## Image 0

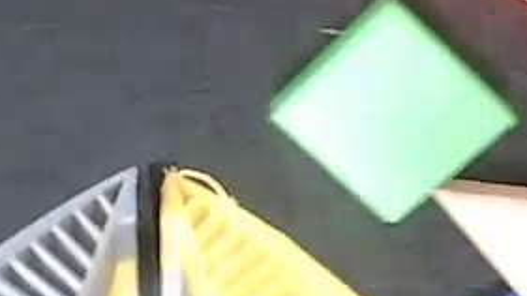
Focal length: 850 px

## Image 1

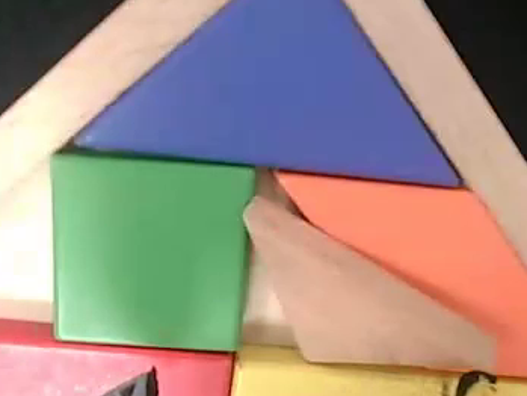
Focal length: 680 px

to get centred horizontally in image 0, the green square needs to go left.
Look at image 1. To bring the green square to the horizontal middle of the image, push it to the right.
